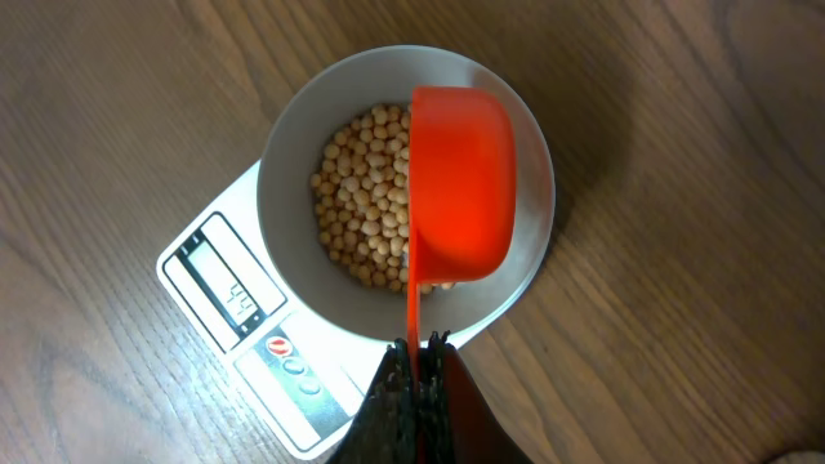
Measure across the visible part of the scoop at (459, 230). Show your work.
Real span ≈ 2.7 cm
Opposite edges: (410, 230), (512, 231)
Span in pixels = √((512 - 410)² + (231 - 230)²) = 102 px
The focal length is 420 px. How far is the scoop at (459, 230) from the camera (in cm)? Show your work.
Depth = focal length · real span / span in pixels = 420 · 2.7 / 102 = 11.1 cm
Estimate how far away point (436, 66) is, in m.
0.170
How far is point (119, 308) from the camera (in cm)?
27.2
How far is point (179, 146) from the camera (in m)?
0.267
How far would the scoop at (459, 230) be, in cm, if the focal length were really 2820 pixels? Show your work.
Depth = focal length · real span / span in pixels = 2820 · 2.7 / 102 = 74.6 cm
